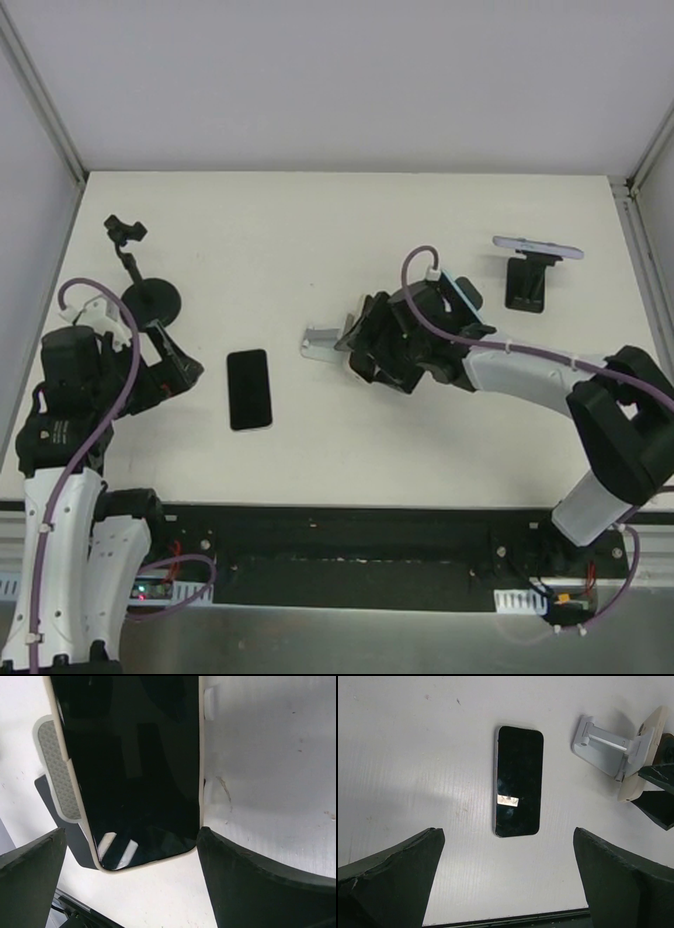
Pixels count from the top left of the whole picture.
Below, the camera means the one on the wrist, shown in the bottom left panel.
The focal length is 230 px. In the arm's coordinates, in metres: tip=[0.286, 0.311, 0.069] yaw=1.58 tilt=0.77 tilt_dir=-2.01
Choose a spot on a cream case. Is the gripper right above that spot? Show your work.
Cream case: at (134, 764)
Going straight down, the gripper lands at: (133, 831)
Gap right in the image ≈ 0.001 m
Gap up in the image ≈ 0.047 m
Image right, in the arm's axes = (cos(yaw), sin(yaw)) = (cos(1.58), sin(1.58)) = (-0.009, 1.000)
Image up, in the arm's axes = (-sin(yaw), cos(yaw)) = (-1.000, -0.009)
Move = gap right × image right + gap up × image up = 0.001 × (-0.009, 1.000) + 0.047 × (-1.000, -0.009) = (-0.047, 0.001) m
Goal = tip + move = (0.286, 0.311) + (-0.047, 0.001) = (0.239, 0.312) m
Distance to move = √((-0.047)² + 0.001²) = 0.047 m
Lined up (within 0.02 m)? 0.047 ≥ 0.02, so no
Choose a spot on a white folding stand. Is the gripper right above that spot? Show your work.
White folding stand: at (55, 779)
Going straight down, the gripper lands at: (133, 831)
Gap right in the image ≈ -0.033 m
Gap up in the image ≈ 0.038 m
Image right, in the arm's axes = (cos(yaw), sin(yaw)) = (cos(1.58), sin(1.58)) = (-0.009, 1.000)
Image up, in the arm's axes = (-sin(yaw), cos(yaw)) = (-1.000, -0.009)
Move = gap right × image right + gap up × image up = -0.033 × (-0.009, 1.000) + 0.038 × (-1.000, -0.009) = (-0.038, -0.033) m
Goal = tip + move = (0.286, 0.311) + (-0.038, -0.033) = (0.248, 0.278) m
Distance to move = √((-0.038)² + (-0.033)²) = 0.050 m
Lined up (within 0.02 m)? 0.050 ≥ 0.02, so no
